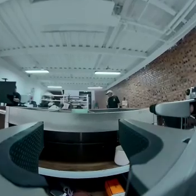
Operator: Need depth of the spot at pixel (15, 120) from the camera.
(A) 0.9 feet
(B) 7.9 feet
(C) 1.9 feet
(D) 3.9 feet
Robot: (A) 0.9 feet
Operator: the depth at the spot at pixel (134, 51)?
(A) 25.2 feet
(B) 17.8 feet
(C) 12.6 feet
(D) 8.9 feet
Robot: (D) 8.9 feet
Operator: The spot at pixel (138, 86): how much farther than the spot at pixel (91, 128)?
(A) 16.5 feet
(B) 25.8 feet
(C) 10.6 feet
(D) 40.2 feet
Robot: (C) 10.6 feet
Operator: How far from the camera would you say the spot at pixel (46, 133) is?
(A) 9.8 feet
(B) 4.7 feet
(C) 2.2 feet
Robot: (C) 2.2 feet
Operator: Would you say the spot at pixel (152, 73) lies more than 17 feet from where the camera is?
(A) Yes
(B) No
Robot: (B) No
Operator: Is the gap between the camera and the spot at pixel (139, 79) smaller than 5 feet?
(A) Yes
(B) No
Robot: (B) No
